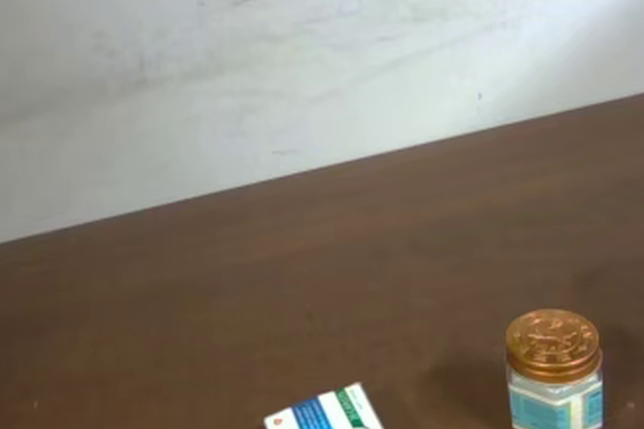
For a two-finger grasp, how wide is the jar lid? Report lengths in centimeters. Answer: 3.7
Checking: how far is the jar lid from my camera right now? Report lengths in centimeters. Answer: 27.9
